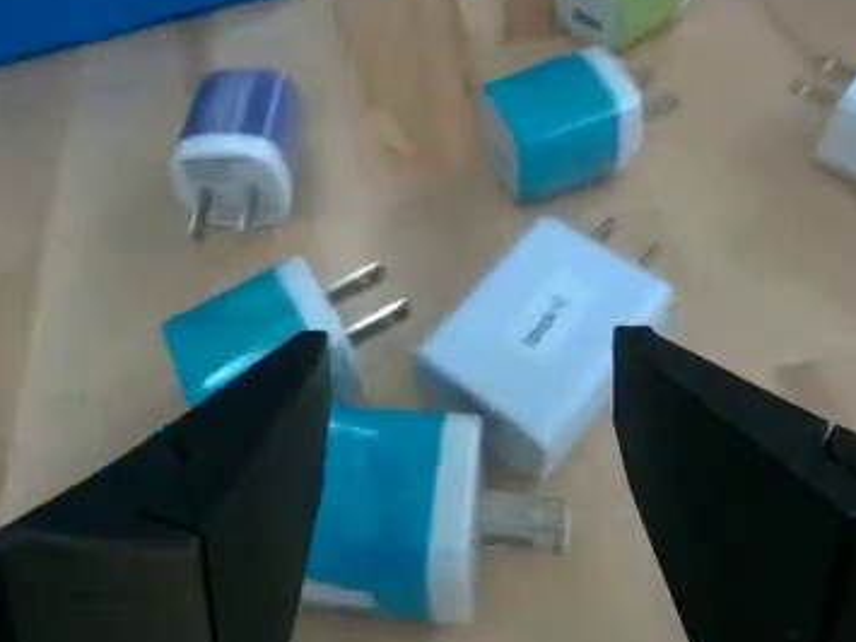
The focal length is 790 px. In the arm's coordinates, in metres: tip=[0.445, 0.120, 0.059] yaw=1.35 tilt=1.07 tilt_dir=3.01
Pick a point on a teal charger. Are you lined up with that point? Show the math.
Teal charger: pixel (399, 510)
Going straight down, the gripper lands at: (515, 546)
Gap right in the image ≈ -0.020 m
Gap up in the image ≈ -0.003 m
Image right, in the arm's axes = (cos(yaw), sin(yaw)) = (cos(1.35), sin(1.35)) = (0.219, 0.976)
Image up, in the arm's axes = (-sin(yaw), cos(yaw)) = (-0.976, 0.219)
Move = gap right × image right + gap up × image up = -0.020 × (0.219, 0.976) + (-0.003) × (-0.976, 0.219) = (-0.001, -0.020) m
New position = tip + move = (0.445, 0.120) + (-0.001, -0.020) = (0.444, 0.100) m
Length of the move = √((-0.001)² + (-0.020)²) = 0.02002 m
Lined up (within 0.02 m)? 0.02002 ≥ 0.02, so no
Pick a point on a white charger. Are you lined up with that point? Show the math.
White charger: pixel (543, 346)
Going straight down, the gripper lands at: (515, 546)
Gap right in the image ≈ 0.009 m
Gap up in the image ≈ 0.032 m
Image right, in the arm's axes = (cos(yaw), sin(yaw)) = (cos(1.35), sin(1.35)) = (0.219, 0.976)
Image up, in the arm's axes = (-sin(yaw), cos(yaw)) = (-0.976, 0.219)
Move = gap right × image right + gap up × image up = 0.009 × (0.219, 0.976) + 0.032 × (-0.976, 0.219) = (-0.029, 0.016) m
New position = tip + move = (0.445, 0.120) + (-0.029, 0.016) = (0.416, 0.136) m
Length of the move = √((-0.029)² + 0.016²) = 0.033 m
Lined up (within 0.02 m)? 0.033 ≥ 0.02, so no
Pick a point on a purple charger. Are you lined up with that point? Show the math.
Purple charger: pixel (237, 143)
Going straight down, the gripper lands at: (515, 546)
Gap right in the image ≈ -0.061 m
Gap up in the image ≈ 0.090 m
Image right, in the arm's axes = (cos(yaw), sin(yaw)) = (cos(1.35), sin(1.35)) = (0.219, 0.976)
Image up, in the arm's axes = (-sin(yaw), cos(yaw)) = (-0.976, 0.219)
Move = gap right × image right + gap up × image up = -0.061 × (0.219, 0.976) + 0.090 × (-0.976, 0.219) = (-0.101, -0.040) m
New position = tip + move = (0.445, 0.120) + (-0.101, -0.040) = (0.344, 0.080) m
Length of the move = √((-0.101)² + (-0.040)²) = 0.109 m
Lined up (within 0.02 m)? 0.109 ≥ 0.02, so no
